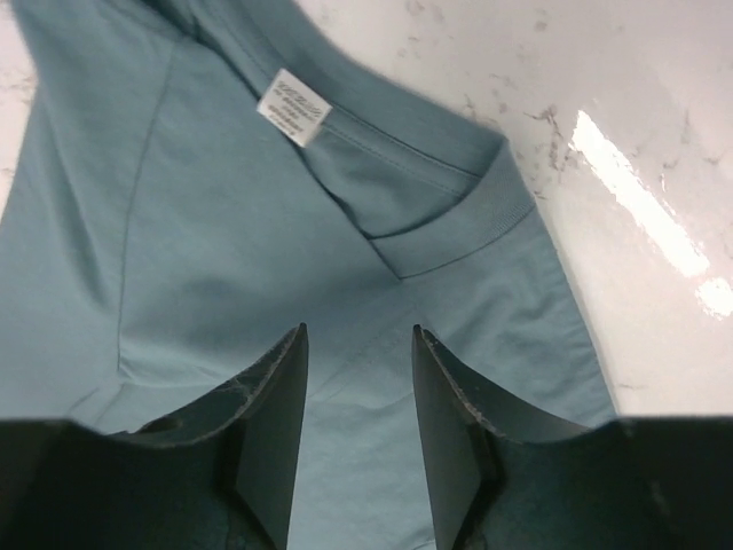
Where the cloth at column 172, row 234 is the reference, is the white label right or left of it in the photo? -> right
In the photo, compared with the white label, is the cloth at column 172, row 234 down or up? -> down
